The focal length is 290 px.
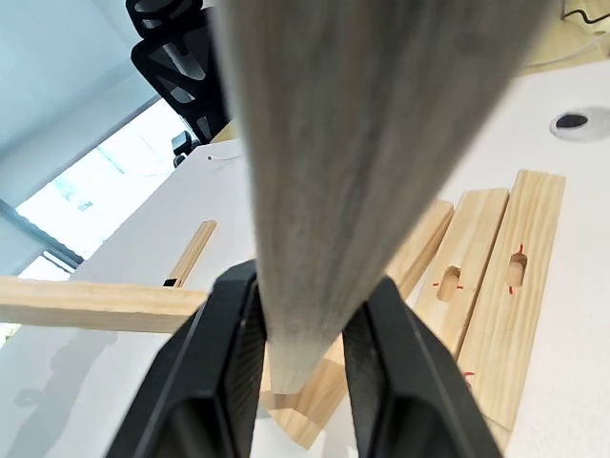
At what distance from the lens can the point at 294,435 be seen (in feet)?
0.615

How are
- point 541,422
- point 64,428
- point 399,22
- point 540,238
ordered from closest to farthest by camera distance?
point 399,22, point 541,422, point 540,238, point 64,428

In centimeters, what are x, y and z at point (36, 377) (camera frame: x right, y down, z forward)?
(-36.7, 18.0, 39.2)

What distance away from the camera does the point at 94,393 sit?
0.326m

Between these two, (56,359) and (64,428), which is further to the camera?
(56,359)

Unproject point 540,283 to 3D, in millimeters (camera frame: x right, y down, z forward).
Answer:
(154, 24, 188)

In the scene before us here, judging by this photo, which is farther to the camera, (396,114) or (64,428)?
(64,428)

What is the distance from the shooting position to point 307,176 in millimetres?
46

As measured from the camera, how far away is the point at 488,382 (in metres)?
0.173

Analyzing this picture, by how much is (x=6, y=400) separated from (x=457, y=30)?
1.988 feet

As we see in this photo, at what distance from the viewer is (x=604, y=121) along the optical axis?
261 millimetres

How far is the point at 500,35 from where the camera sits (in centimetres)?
3.6

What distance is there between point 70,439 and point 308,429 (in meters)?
0.282

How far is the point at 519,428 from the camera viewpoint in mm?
162

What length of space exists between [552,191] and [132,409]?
288mm

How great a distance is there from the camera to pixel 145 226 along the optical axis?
546mm

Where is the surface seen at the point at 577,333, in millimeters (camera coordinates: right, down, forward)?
(169, 54, 178)

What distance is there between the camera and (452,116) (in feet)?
0.132

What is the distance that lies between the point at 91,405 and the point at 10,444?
0.133 meters

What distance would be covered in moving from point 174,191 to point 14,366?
380 mm

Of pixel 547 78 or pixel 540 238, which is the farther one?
pixel 547 78

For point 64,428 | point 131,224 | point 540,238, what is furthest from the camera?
point 131,224

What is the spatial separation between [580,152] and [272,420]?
0.344 meters
